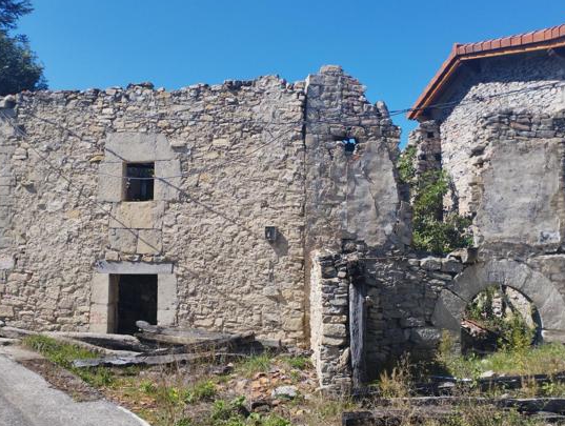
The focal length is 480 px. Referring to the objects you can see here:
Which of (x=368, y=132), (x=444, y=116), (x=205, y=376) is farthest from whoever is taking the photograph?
(x=444, y=116)

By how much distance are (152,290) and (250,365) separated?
11.9 feet

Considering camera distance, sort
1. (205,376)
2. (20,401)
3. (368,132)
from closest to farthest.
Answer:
(20,401), (205,376), (368,132)

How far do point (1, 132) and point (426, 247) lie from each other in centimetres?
796

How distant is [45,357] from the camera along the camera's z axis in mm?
7088

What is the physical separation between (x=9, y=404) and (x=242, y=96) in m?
5.55

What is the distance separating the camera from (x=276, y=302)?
7724 millimetres

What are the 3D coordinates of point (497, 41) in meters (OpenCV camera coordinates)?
(4.28, -3.42, 9.58)

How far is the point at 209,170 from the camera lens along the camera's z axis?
8115 mm

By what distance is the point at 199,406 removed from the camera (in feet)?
18.3

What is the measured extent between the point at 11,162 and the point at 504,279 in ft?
28.5

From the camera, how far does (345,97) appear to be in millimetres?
8022

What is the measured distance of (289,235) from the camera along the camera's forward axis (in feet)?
25.5

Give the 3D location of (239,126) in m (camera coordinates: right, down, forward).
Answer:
(-0.73, -1.45, 8.12)

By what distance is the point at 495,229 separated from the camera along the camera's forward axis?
7743mm

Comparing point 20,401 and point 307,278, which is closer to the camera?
point 20,401

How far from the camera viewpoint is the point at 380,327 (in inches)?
289

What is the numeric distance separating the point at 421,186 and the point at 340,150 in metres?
2.93

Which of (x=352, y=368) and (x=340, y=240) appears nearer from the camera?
(x=352, y=368)

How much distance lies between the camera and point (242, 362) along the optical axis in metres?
7.22

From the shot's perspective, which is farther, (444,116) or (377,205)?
(444,116)

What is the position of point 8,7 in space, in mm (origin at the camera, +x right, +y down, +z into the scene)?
(-9561, -7167, 17106)

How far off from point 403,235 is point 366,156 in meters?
1.42
